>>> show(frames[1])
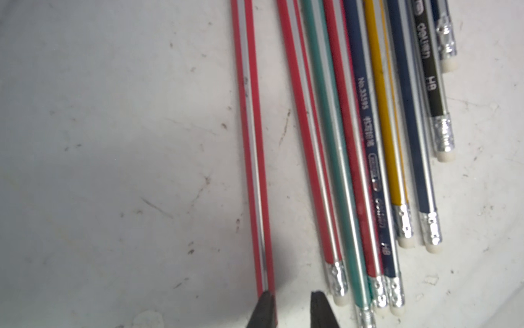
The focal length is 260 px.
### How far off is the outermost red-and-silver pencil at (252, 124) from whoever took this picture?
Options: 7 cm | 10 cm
10 cm

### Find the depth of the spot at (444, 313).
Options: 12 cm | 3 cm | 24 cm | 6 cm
12 cm

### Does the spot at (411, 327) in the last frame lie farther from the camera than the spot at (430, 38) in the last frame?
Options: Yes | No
Yes

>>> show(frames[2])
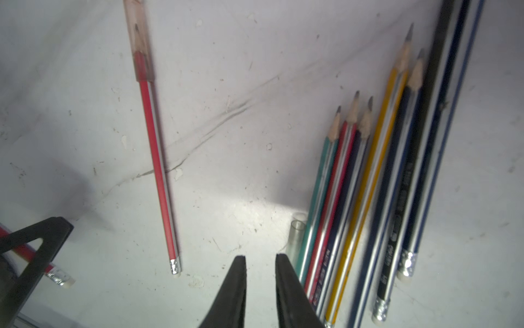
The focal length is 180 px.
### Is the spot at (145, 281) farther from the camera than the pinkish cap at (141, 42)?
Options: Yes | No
Yes

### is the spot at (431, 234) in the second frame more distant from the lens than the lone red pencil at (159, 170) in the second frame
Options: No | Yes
No

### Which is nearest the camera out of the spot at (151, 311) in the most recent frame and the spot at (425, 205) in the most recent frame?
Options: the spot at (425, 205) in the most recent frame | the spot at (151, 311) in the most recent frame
the spot at (425, 205) in the most recent frame

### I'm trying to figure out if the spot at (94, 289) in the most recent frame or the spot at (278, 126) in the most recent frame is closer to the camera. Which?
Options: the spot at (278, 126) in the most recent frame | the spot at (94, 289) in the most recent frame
the spot at (278, 126) in the most recent frame

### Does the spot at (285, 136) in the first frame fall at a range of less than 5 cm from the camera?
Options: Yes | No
No

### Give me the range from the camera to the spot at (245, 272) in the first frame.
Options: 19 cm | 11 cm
11 cm

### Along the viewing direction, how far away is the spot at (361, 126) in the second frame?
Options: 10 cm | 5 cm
10 cm

